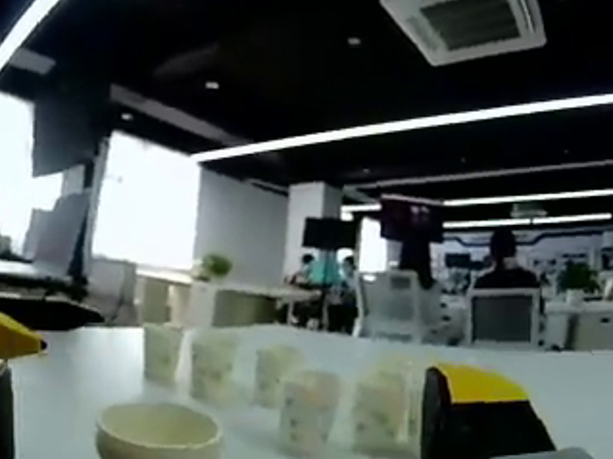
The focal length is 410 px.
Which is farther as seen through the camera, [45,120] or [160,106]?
[160,106]

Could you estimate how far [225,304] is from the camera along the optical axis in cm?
428.4

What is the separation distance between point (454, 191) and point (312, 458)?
6710mm

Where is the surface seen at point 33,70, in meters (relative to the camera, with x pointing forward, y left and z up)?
(3.499, 2.957, 1.758)

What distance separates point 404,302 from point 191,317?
9.145 ft

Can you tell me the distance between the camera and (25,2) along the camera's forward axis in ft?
7.895

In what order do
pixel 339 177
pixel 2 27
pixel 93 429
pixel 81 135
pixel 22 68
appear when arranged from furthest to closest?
pixel 339 177, pixel 22 68, pixel 2 27, pixel 81 135, pixel 93 429

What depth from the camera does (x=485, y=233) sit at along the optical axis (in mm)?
6770

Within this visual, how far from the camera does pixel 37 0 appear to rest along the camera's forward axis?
79.98 inches

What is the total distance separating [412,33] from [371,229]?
16.267ft

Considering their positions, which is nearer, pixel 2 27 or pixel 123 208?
pixel 2 27

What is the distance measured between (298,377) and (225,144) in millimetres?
5494

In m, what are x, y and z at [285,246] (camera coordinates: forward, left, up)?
(7.512, 0.384, -0.316)

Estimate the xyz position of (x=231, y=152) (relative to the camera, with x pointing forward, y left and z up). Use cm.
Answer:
(565.3, 105.5, 109.6)

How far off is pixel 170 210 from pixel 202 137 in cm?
121.8

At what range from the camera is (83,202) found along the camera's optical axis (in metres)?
1.024

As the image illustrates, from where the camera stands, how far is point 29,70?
3.547 m

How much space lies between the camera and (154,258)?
5654 millimetres

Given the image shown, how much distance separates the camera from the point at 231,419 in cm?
46.4

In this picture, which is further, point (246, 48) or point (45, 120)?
point (246, 48)

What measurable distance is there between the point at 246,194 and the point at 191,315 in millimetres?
3018

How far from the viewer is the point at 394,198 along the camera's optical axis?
10.659 feet

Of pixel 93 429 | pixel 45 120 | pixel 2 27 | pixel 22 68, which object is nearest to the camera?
pixel 93 429
